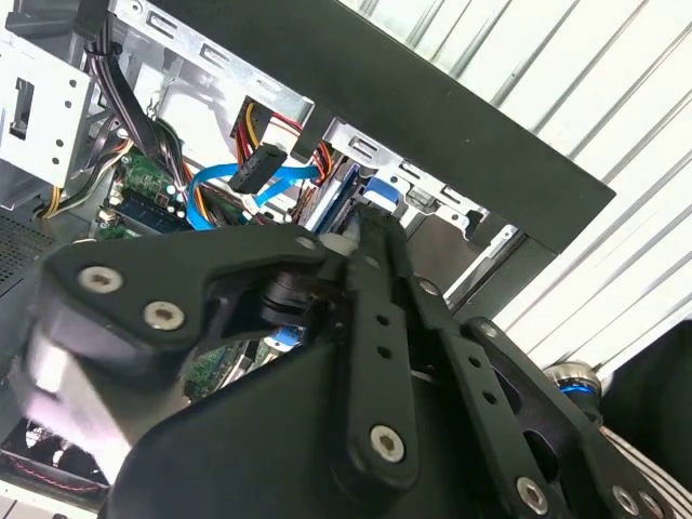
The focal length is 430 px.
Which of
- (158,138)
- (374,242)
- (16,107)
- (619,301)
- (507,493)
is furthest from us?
(619,301)

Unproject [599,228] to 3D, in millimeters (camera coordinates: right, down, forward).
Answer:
(228, -25, 380)

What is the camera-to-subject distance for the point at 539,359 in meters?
0.46

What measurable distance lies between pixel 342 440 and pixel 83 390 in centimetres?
4.2

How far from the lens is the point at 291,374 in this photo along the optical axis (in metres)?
0.08

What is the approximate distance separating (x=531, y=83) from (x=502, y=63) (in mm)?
29

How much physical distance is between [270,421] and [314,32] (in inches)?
5.56

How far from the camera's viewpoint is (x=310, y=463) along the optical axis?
0.214 ft

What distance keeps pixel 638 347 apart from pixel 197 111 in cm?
49.0

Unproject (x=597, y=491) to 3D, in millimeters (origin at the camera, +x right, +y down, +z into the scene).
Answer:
(49, 46, 83)

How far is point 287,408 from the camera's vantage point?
7.2cm

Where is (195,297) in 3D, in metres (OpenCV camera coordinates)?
(-0.028, 0.008, 0.080)

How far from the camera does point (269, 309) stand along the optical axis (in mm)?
112

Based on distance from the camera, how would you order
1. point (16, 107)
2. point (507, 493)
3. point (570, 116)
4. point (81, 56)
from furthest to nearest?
point (570, 116) > point (81, 56) > point (16, 107) > point (507, 493)

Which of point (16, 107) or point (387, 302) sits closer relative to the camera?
point (387, 302)

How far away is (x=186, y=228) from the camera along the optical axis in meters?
0.37

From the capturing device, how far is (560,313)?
43.1 cm

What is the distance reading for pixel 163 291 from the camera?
0.253 feet

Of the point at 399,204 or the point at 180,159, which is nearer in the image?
the point at 399,204

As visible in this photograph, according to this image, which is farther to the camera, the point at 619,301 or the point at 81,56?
the point at 619,301

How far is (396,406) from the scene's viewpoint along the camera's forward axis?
2.90 inches

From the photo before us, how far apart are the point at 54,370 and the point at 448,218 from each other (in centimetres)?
17.6

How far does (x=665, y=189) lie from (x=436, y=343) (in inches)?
14.24
